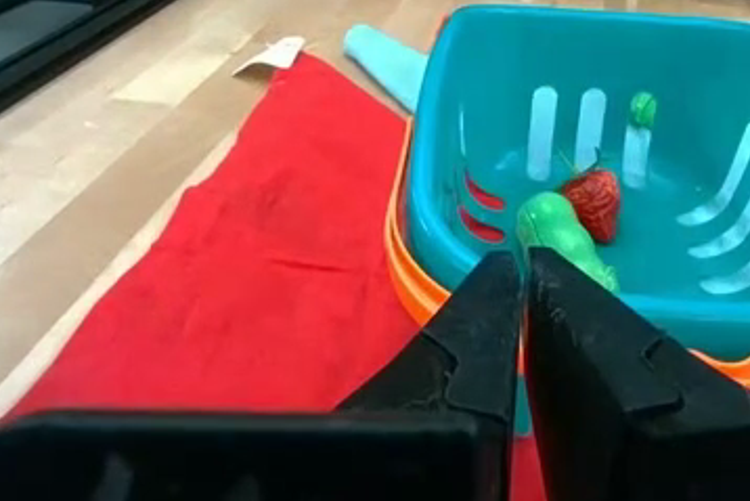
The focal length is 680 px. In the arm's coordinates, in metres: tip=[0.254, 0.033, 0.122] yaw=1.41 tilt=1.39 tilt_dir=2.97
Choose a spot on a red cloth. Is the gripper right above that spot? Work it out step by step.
Red cloth: pixel (250, 321)
Where the gripper would land: below the image
Error right in the image ≈ -0.089 m
Error up in the image ≈ 0.118 m
Image right, in the arm's axes = (cos(yaw), sin(yaw)) = (cos(1.41), sin(1.41)) = (0.160, 0.987)
Image up, in the arm's axes = (-sin(yaw), cos(yaw)) = (-0.987, 0.160)
Move = error right · image right + error up · image up = -0.089 · (0.160, 0.987) + 0.118 · (-0.987, 0.160) = (-0.131, -0.069) m
Target = tip + move = (0.254, 0.033) + (-0.131, -0.069) = (0.123, -0.036) m
Distance to move = √((-0.131)² + (-0.069)²) = 0.148 m
Lined up (within 0.02 m)? 0.148 ≥ 0.02, so no
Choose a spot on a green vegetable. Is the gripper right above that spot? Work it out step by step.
Green vegetable: pixel (552, 229)
Where the gripper would land: below the image
Error right in the image ≈ 0.033 m
Error up in the image ≈ 0.149 m
Image right, in the arm's axes = (cos(yaw), sin(yaw)) = (cos(1.41), sin(1.41)) = (0.160, 0.987)
Image up, in the arm's axes = (-sin(yaw), cos(yaw)) = (-0.987, 0.160)
Move = error right · image right + error up · image up = 0.033 · (0.160, 0.987) + 0.149 · (-0.987, 0.160) = (-0.142, 0.056) m
Target = tip + move = (0.254, 0.033) + (-0.142, 0.056) = (0.112, 0.089) m
Distance to move = √((-0.142)² + 0.056²) = 0.153 m
Lined up (within 0.02 m)? 0.153 ≥ 0.02, so no
